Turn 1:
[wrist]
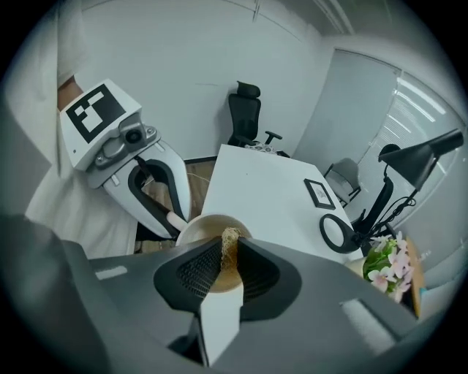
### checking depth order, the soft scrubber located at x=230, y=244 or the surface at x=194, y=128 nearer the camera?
The soft scrubber located at x=230, y=244.

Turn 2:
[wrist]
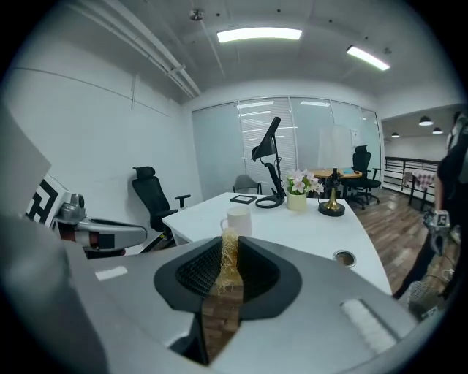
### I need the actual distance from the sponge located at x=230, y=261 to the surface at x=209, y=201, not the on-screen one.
72cm.

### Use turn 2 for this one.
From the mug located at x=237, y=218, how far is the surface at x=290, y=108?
263cm.

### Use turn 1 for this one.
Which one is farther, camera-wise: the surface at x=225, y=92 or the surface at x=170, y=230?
The surface at x=225, y=92.

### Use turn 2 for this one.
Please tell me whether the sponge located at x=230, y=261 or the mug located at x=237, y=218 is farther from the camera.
The mug.

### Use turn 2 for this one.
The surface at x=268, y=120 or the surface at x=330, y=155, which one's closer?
The surface at x=330, y=155.

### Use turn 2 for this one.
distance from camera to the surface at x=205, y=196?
257cm.

